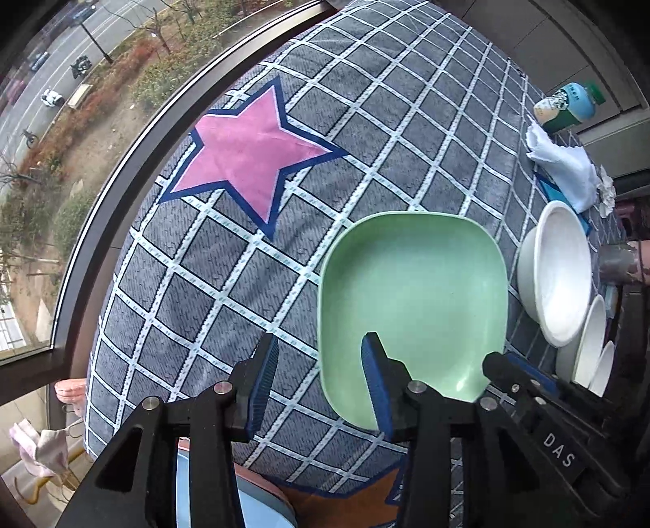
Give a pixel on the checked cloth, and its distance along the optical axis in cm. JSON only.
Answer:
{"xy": [203, 284], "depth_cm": 16.5}

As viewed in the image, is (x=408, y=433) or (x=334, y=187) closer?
(x=408, y=433)

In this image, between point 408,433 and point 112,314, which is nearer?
point 408,433

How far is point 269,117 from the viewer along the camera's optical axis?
6.59 inches

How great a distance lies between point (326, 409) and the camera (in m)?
0.176

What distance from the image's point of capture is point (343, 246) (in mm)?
163

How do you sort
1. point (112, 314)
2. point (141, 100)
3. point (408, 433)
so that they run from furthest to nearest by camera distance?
point (141, 100), point (112, 314), point (408, 433)

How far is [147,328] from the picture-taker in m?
0.159

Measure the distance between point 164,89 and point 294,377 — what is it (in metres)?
0.638

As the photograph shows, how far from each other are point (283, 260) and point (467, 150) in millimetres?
199

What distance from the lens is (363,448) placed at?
17.9 centimetres

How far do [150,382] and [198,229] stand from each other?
133 millimetres

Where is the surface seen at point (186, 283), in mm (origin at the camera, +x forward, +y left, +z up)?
(163, 96, -4)

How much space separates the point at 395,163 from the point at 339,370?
0.163 meters

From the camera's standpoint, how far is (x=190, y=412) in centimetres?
6.4

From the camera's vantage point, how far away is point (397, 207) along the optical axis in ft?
0.588

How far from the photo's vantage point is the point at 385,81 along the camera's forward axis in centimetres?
17.7

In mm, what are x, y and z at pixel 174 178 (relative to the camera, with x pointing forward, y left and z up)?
(160, 113, 77)
